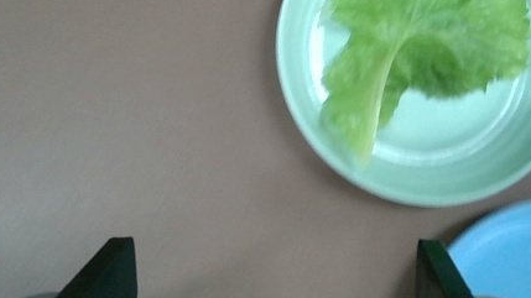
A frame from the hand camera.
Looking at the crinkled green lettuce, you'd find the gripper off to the left in this shot.
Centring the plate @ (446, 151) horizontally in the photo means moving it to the left.
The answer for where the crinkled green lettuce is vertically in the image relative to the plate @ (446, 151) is up.
